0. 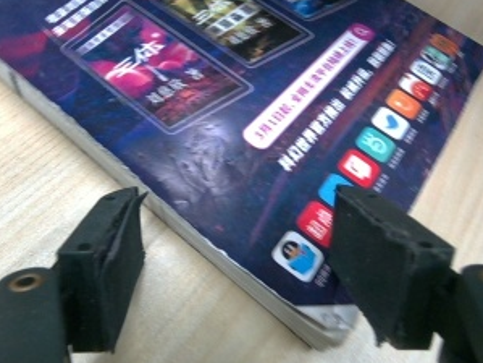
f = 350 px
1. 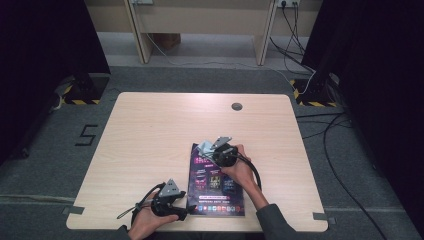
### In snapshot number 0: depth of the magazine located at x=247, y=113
12.2 cm

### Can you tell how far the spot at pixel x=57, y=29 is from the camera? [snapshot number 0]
12.4 cm

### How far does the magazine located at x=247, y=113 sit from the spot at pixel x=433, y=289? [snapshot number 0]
7.6 cm

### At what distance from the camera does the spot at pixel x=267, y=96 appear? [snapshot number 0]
13.2 cm

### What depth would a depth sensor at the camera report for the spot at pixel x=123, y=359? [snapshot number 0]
9.2 cm

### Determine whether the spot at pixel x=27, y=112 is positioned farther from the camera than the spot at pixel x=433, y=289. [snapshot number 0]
yes

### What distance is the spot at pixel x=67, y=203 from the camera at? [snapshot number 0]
10.9 cm

